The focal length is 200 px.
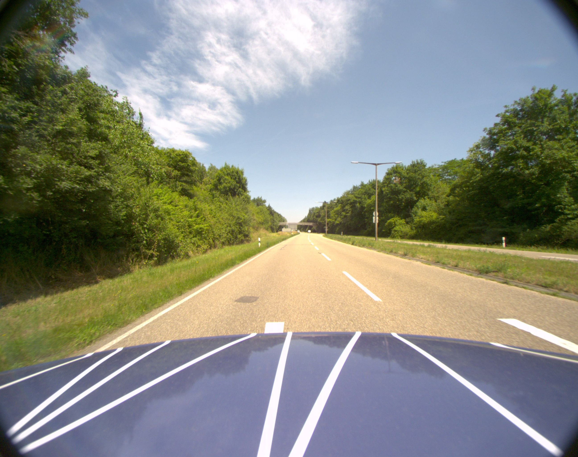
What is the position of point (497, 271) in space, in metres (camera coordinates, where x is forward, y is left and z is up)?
(6.11, -6.25, -1.22)

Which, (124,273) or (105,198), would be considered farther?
(124,273)

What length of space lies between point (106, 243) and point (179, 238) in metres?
4.15

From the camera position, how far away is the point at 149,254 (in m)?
9.18

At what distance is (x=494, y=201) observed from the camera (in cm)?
2390

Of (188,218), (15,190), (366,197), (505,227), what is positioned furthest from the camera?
(366,197)

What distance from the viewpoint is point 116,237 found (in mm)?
8694

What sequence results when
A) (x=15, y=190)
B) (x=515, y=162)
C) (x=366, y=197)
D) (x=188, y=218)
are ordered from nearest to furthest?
(x=15, y=190), (x=188, y=218), (x=515, y=162), (x=366, y=197)

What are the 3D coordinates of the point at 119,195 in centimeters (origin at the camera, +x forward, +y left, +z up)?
(696, 586, 122)

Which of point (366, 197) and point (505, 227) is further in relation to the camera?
point (366, 197)

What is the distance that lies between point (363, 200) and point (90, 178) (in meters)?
54.5

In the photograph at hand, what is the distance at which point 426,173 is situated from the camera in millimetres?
38640

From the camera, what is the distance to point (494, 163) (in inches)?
764

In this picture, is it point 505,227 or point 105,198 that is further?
point 505,227

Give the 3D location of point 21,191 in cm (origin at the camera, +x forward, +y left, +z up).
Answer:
(453, 600, 87)

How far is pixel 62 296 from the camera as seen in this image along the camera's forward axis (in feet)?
19.2

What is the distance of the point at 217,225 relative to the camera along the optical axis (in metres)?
18.8

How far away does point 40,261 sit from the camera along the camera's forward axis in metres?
6.43

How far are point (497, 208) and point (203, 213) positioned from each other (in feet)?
95.8

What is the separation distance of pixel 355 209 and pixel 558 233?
142 ft

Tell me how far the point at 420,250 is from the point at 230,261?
12497 mm

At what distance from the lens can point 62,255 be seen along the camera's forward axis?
279 inches

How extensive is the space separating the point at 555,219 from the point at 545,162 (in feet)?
22.4
